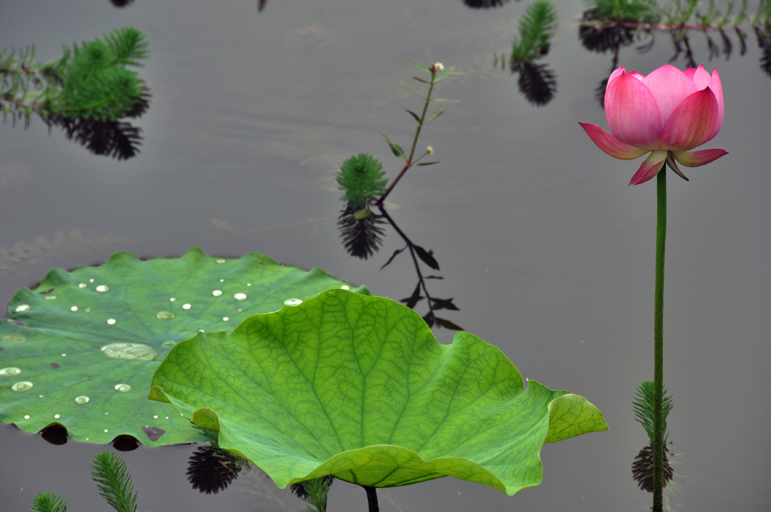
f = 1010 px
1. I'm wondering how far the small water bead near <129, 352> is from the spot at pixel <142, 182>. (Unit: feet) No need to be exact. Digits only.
2
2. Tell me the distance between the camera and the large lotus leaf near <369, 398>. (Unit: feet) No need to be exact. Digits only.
4
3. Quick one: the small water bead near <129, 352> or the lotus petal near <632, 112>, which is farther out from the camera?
small water bead
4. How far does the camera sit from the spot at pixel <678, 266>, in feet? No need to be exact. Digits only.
5
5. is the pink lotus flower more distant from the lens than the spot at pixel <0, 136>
No
